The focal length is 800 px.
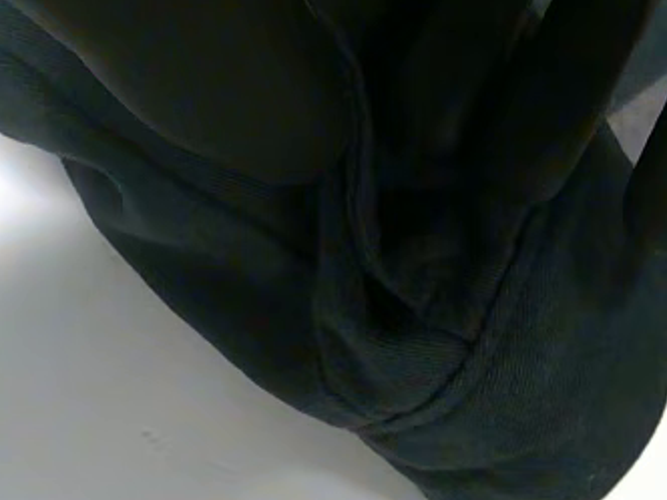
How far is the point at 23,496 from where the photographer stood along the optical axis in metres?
0.138

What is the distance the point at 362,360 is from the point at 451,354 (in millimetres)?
14

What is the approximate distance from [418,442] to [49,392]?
6.6cm

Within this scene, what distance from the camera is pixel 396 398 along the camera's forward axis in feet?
0.403

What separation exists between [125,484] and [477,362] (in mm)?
67

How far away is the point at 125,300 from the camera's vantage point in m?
0.157

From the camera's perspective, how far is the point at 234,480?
0.150m

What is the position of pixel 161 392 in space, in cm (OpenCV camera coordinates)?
(-3.1, 2.6, 15.2)

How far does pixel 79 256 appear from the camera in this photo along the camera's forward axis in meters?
0.157

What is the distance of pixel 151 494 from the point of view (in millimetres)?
144

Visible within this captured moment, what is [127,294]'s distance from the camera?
6.19 inches

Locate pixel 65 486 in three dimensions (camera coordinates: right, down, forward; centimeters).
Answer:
(-4.5, 4.0, 14.1)

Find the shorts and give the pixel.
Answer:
(531, 356)

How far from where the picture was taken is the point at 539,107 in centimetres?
11.9
